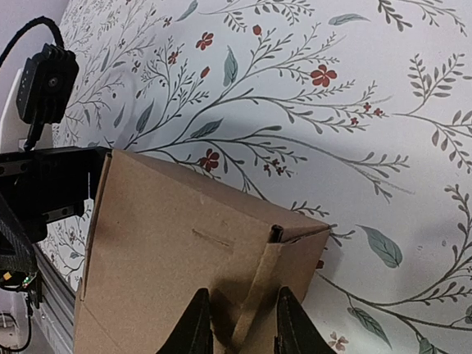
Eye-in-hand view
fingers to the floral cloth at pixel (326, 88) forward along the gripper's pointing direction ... 83 mm
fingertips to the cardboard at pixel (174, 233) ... left by 27 mm; up by 15 mm; forward by 20 mm
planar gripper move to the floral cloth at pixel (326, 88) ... right by 46 mm; up by 60 mm
